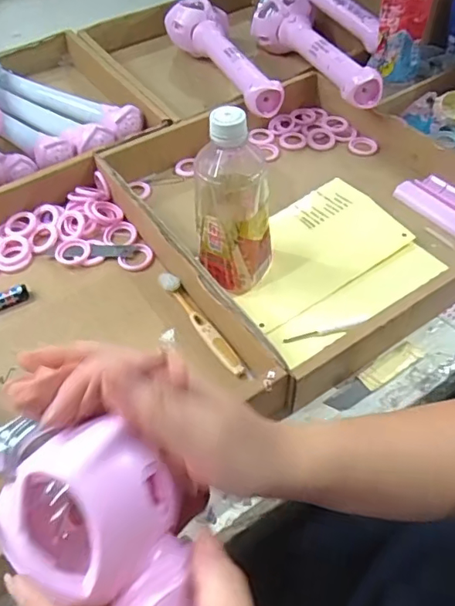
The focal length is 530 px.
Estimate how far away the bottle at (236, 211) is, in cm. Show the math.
Opposite edges: (227, 104), (235, 295)
Actual span across the line of sight: about 17.9 cm
Span in the image = sqrt((235 - 227)^2 + (295 - 104)^2) = 191 px
Distance from the camera = focal length * actual span / span in the image = 530 * 17.9 / 191 = 49.7 cm
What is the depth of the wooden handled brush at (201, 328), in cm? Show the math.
Opposite edges: (162, 273), (243, 377)
Actual span across the line of sight: about 12.6 cm
Span in the image = sqrt((243 - 162)^2 + (377 - 273)^2) = 132 px
Distance from the camera = focal length * actual span / span in the image = 530 * 12.6 / 132 = 50.6 cm
